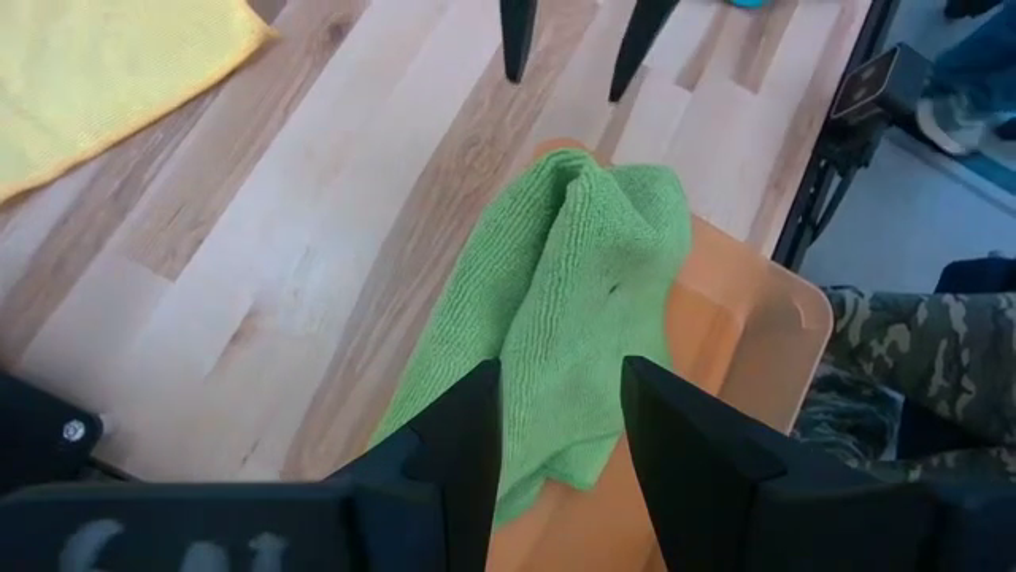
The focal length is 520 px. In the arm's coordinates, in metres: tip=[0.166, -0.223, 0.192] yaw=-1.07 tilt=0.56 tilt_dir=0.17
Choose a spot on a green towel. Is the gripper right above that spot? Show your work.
Green towel: pixel (551, 302)
Spot straight below the gripper: (464, 383)
Offset right in the image ≈ 0.020 m
Offset up in the image ≈ 0.030 m
Image right, in the arm's axes = (cos(yaw), sin(yaw)) = (cos(-1.07), sin(-1.07)) = (0.480, -0.877)
Image up, in the arm's axes = (-sin(yaw), cos(yaw)) = (0.877, 0.480)
Move = offset right × image right + offset up × image up = 0.020 × (0.480, -0.877) + 0.030 × (0.877, 0.480) = (0.036, -0.003) m
Target = tip + move = (0.166, -0.223) + (0.036, -0.003) = (0.202, -0.226) m
Distance to move = √(0.036² + (-0.003)²) = 0.036 m
Lined up (within 0.02 m)? 0.036 ≥ 0.02, so no
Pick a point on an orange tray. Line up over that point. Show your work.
Orange tray: pixel (750, 316)
Spot straight below the gripper: (464, 383)
Offset right in the image ≈ 0.181 m
Offset up in the image ≈ 0.041 m
Image right, in the arm's axes = (cos(yaw), sin(yaw)) = (cos(-1.07), sin(-1.07)) = (0.480, -0.877)
Image up, in the arm's axes = (-sin(yaw), cos(yaw)) = (0.877, 0.480)
Move = offset right × image right + offset up × image up = 0.181 × (0.480, -0.877) + 0.041 × (0.877, 0.480) = (0.123, -0.139) m
Target = tip + move = (0.166, -0.223) + (0.123, -0.139) = (0.289, -0.362) m
Distance to move = √(0.123² + (-0.139)²) = 0.186 m
Lined up before moving (within 0.02 m)? 0.186 ≥ 0.02, so no
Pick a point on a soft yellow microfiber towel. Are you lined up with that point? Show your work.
Soft yellow microfiber towel: pixel (107, 61)
Spot straight below the gripper: (464, 383)
Offset right in the image ≈ -0.216 m
Offset up in the image ≈ 0.190 m
Image right, in the arm's axes = (cos(yaw), sin(yaw)) = (cos(-1.07), sin(-1.07)) = (0.480, -0.877)
Image up, in the arm's axes = (-sin(yaw), cos(yaw)) = (0.877, 0.480)
Move = offset right × image right + offset up × image up = -0.216 × (0.480, -0.877) + 0.190 × (0.877, 0.480) = (0.063, 0.281) m
Target = tip + move = (0.166, -0.223) + (0.063, 0.281) = (0.229, 0.058) m
Distance to move = √(0.063² + 0.281²) = 0.288 m
Lined up (within 0.02 m)? 0.288 ≥ 0.02, so no
